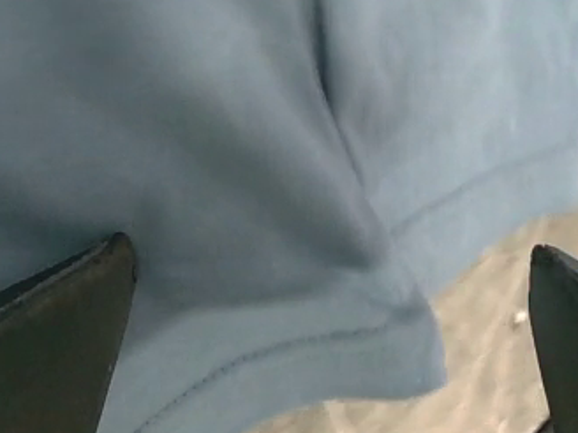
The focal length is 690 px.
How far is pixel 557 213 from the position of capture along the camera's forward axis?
272 mm

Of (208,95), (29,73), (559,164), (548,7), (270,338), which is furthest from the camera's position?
(559,164)

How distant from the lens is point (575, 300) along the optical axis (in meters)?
0.11

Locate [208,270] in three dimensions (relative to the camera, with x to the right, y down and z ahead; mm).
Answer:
(-19, 13, 170)

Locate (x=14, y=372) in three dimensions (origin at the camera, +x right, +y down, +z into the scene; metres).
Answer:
(-0.040, 0.023, 0.106)

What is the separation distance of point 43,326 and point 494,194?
6.73 inches

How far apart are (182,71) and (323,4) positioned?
0.139ft

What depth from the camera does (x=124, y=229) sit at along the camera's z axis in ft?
0.52

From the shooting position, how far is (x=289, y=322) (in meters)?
0.19

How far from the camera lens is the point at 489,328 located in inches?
10.44

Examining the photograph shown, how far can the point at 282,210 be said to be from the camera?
0.17 m

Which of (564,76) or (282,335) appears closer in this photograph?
(282,335)

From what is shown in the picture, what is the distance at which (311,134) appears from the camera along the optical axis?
0.17 meters

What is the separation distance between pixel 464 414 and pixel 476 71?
13.8 cm

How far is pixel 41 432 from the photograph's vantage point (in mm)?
115

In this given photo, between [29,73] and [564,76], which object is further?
[564,76]

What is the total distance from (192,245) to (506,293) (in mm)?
149
